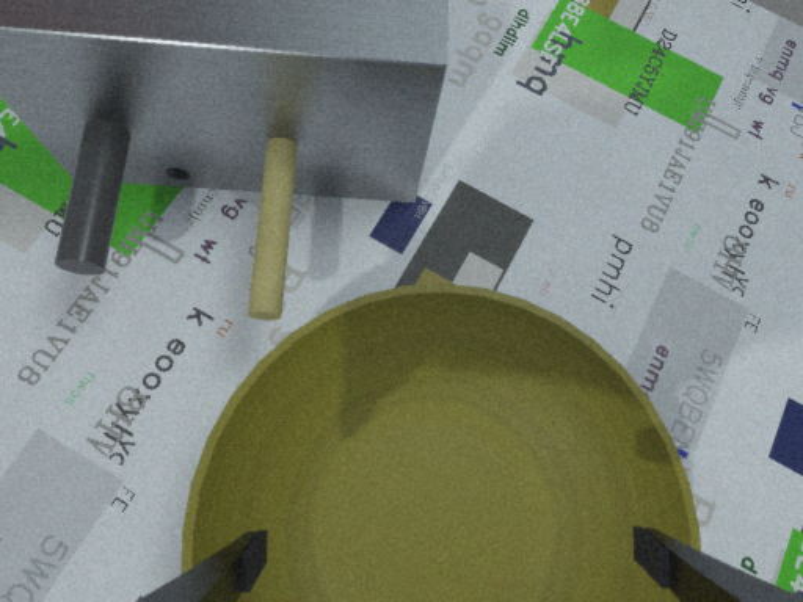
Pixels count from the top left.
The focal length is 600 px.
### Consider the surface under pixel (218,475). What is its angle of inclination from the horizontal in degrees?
62°

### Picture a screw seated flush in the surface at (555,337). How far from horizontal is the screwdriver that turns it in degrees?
27°

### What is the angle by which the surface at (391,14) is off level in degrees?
0°

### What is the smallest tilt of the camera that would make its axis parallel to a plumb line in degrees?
18°

